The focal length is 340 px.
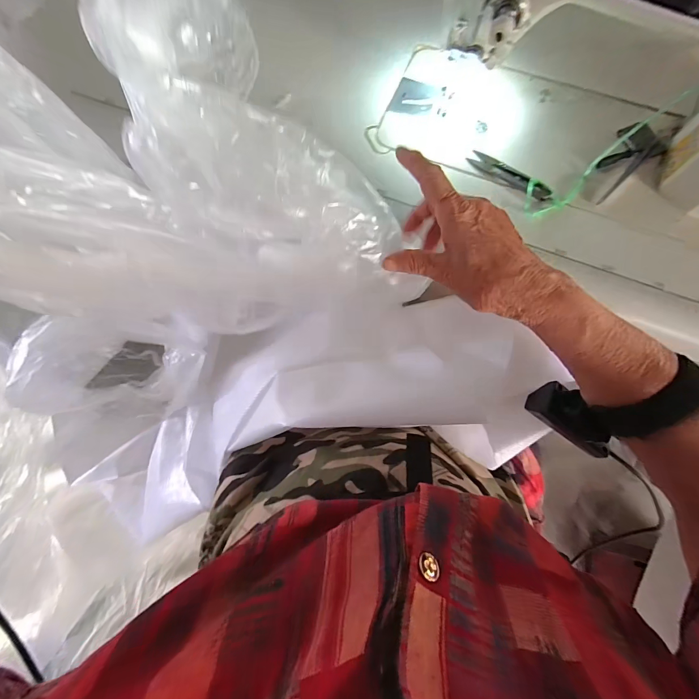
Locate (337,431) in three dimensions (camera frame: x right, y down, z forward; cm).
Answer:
(-1.4, 9.7, 39.7)

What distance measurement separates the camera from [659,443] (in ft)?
0.76

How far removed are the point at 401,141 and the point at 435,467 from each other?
0.37m

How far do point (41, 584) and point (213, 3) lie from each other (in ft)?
3.68

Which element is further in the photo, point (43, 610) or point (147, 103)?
point (43, 610)

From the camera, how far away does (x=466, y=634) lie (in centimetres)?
17.9

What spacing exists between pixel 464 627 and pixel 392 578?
45 mm

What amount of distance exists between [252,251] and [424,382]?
0.21 meters

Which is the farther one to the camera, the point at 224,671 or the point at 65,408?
the point at 65,408

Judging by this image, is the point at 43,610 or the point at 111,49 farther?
the point at 43,610

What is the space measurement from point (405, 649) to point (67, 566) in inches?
41.43

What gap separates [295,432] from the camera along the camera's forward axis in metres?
0.42

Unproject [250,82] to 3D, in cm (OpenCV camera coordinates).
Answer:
(-9.6, -25.8, 32.5)

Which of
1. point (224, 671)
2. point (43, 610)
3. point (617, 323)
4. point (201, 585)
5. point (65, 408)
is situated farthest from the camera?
point (43, 610)

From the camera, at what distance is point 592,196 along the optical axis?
1.192 feet

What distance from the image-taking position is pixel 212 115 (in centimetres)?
26.6

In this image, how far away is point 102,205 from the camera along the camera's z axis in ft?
0.75

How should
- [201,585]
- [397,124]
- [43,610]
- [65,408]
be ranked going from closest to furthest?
1. [201,585]
2. [397,124]
3. [65,408]
4. [43,610]

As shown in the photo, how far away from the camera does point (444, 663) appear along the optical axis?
16.5 cm

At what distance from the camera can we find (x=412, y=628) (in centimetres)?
17.2

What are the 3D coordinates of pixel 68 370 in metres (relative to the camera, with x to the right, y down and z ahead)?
(-0.459, 0.034, 0.548)

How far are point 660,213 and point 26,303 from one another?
1.868 feet

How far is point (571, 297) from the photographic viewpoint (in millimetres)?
232
